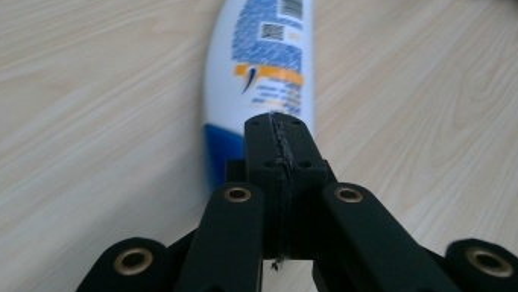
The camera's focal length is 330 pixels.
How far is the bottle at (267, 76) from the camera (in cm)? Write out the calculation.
True size ≈ 5.9 cm
Edges: (204, 76), (313, 76)
Size in the image = 313 - 204 = 109 px
Distance = focal length · true size / size in the image = 330 · 5.9 / 109 = 17.9 cm
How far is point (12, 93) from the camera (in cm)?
17.0
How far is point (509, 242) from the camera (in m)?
0.19
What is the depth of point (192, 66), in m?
0.20
